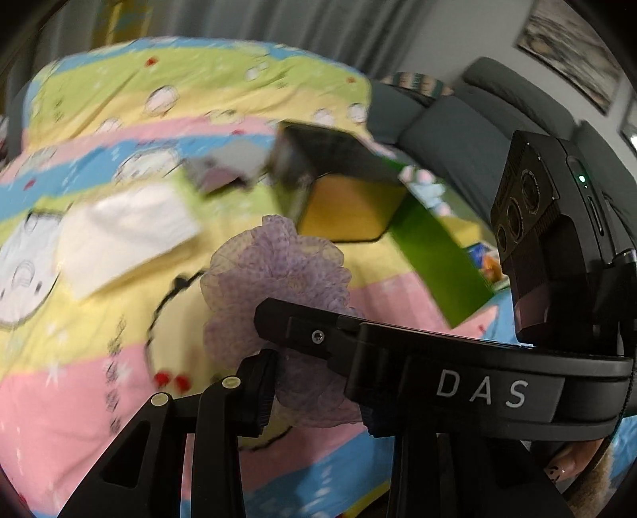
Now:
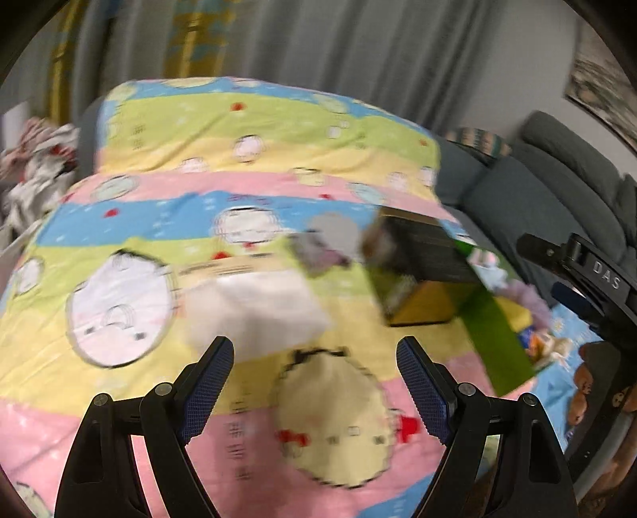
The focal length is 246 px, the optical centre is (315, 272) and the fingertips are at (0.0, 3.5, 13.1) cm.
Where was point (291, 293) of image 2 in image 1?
[162, 203]
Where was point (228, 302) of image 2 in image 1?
[98, 224]
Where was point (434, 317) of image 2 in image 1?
[357, 234]
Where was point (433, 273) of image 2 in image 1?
[334, 167]
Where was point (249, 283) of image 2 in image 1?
[121, 201]
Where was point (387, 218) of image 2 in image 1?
[286, 128]
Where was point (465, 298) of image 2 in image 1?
[392, 209]
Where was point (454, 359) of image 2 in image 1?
[387, 281]
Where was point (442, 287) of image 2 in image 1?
[351, 186]
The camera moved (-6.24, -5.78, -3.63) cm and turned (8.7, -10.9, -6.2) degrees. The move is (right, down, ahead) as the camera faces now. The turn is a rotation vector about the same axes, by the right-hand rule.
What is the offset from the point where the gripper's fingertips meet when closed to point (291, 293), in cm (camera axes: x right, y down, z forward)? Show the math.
In image 1: (162, 203)
Lens distortion: too large to triangulate
Depth by eye ≈ 22.4 cm
Right of the camera = (x − centre x) × depth ÷ focal length = (291 − 315) × 22.4 ÷ 246 = -2.2 cm
Down from the camera = (y − centre y) × depth ÷ focal length = (293 − 272) × 22.4 ÷ 246 = 1.9 cm
Offset = (right, down, depth) − fingertips = (-2.2, 1.9, 22.4) − (0.0, 3.5, 13.1) = (-2.2, -1.6, 9.3) cm
Between the fingers? no
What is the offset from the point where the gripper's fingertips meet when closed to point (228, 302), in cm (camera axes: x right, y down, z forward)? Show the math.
In image 1: (98, 224)
Lens distortion: too large to triangulate
Depth by eye ≈ 19.5 cm
Right of the camera ≈ -7.3 cm
Down from the camera ≈ 2.5 cm
Offset = (right, down, depth) − fingertips = (-7.3, 2.5, 19.5) − (0.0, 3.5, 13.1) = (-7.3, -1.0, 6.4) cm
Between the fingers? no
